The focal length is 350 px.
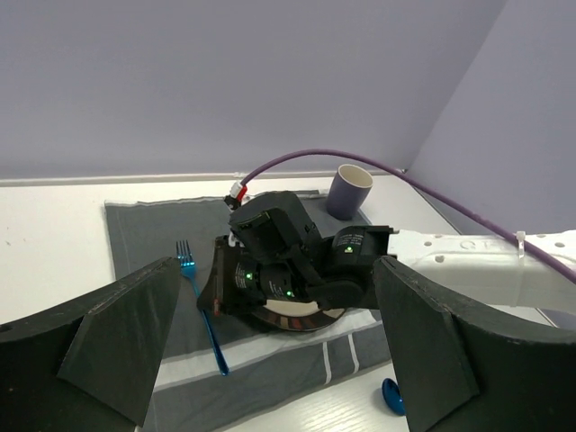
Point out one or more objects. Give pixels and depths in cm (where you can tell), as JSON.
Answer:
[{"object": "mug", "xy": [349, 191], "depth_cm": 72.4}, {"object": "plate", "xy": [297, 317], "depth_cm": 53.7}, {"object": "fork", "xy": [212, 338], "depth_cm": 48.0}, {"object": "spoon", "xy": [392, 396]}]

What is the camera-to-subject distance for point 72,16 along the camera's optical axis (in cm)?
49.6

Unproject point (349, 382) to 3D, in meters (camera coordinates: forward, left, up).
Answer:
(0.494, -0.083, -0.227)

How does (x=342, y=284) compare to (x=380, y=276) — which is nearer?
(x=380, y=276)

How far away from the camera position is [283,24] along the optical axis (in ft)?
2.049

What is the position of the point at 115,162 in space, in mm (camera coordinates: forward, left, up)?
(678, 339, 114)

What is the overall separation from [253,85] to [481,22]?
0.557 m

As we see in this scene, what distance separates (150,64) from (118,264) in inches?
13.06

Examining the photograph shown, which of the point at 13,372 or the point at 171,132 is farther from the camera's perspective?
the point at 171,132

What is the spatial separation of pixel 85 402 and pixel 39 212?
1.983 feet

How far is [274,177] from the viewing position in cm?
84.0

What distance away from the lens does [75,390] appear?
79 millimetres

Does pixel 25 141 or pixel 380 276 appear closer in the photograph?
pixel 380 276

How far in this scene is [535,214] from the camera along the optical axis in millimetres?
778

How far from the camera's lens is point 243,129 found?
74.5 cm

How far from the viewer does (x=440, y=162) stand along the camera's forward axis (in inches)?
38.68

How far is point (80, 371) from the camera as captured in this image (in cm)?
8.0

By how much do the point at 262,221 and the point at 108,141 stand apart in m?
0.453
